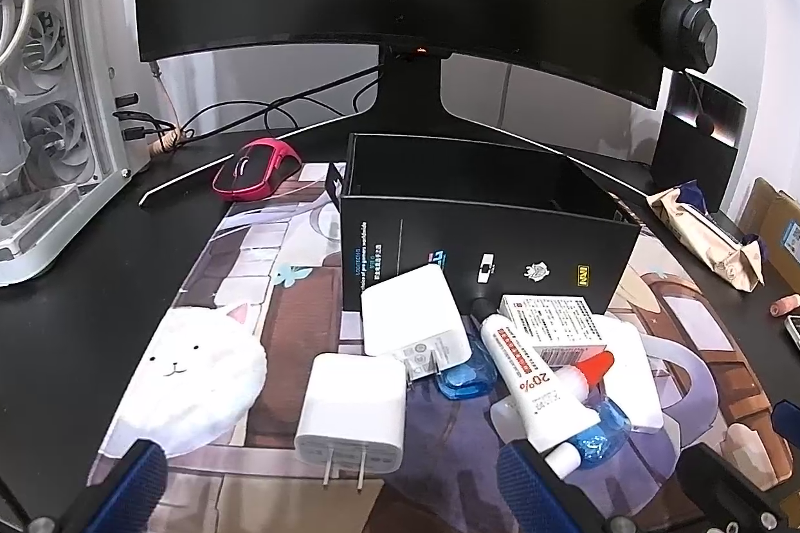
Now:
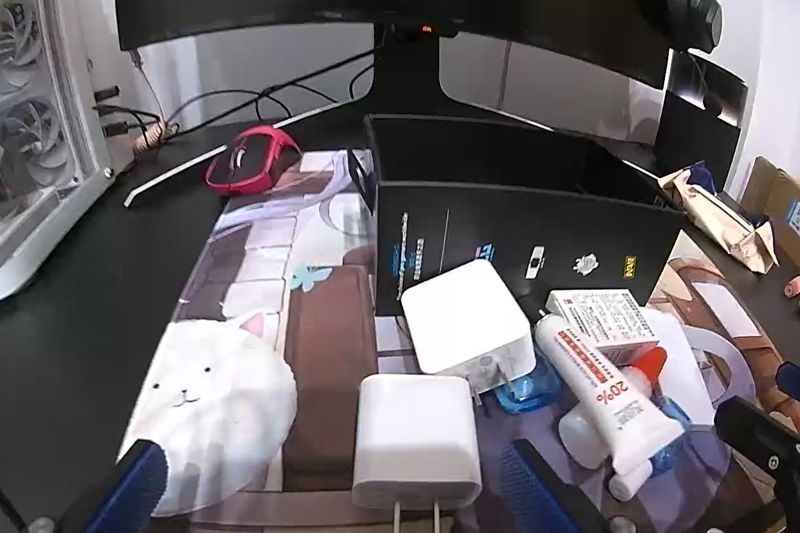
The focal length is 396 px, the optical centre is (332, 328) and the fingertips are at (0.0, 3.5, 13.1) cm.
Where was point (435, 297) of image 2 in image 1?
[388, 294]
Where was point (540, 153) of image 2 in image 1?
[514, 170]
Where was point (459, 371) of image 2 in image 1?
[397, 355]
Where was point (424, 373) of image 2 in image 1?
[366, 355]
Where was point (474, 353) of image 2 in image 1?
[410, 341]
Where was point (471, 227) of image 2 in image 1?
[428, 236]
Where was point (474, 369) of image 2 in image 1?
[411, 355]
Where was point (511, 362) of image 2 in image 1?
[445, 351]
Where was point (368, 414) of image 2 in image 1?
[313, 384]
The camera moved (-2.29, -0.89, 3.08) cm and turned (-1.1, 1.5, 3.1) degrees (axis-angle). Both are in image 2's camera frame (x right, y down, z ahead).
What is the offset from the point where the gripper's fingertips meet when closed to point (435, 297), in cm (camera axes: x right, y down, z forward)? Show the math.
Match in image 1: (388, 294)
Lens distortion: small
Corrected for the turn = (388, 294) rotated by (1.1, -1.5, -3.1) degrees = (375, 284)
Parallax in x = 375 - 435 = -60 px
Pixels from centre = 375 - 332 = 43 px
Depth = (focal length * move right - pixels from centre * move ahead) / parallax = (396 * (-2.29) - 43 * 3.08) / (-60) = (-906.84 - 132.44) / (-60) = -1039.28 / (-60) = 17.3 cm
Right of the camera = (x - centre x) * depth / focal length = (435 - 332) * 17.3 / 396 = 4.5 cm
Down from the camera = (y - centre y) * depth / focal length = (297 - 328) * 17.3 / 396 = -1.4 cm
Offset = (right, down, depth) - fingertips = (4.5, -1.4, 17.3) - (0.0, 3.5, 13.1) = (4.5, -4.9, 4.2) cm
Between the fingers? no
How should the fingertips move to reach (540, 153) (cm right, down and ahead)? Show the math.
Match in image 1: (514, 170)
Lens distortion: too large to triangulate
Depth ~ 24.4 cm
Right of the camera ~ 15.5 cm
Down from the camera ~ -13.1 cm
Offset = (right, down, depth) - fingertips = (15.5, -13.1, 24.4) - (0.0, 3.5, 13.1) = (15.5, -16.6, 11.3) cm
Between the fingers? no
